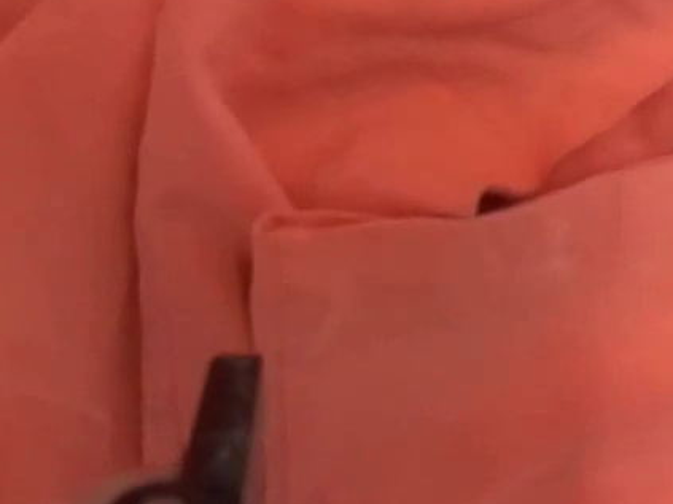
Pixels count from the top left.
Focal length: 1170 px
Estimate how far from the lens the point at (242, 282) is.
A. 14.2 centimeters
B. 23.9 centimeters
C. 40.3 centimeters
B. 23.9 centimeters
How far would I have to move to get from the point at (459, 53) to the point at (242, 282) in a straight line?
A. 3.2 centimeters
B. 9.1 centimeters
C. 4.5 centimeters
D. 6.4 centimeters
D. 6.4 centimeters
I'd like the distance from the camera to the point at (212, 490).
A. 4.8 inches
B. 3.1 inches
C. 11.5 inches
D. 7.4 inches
A. 4.8 inches
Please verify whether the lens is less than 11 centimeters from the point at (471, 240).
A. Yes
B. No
B. No
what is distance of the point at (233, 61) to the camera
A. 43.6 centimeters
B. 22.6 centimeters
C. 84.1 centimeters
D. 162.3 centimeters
B. 22.6 centimeters
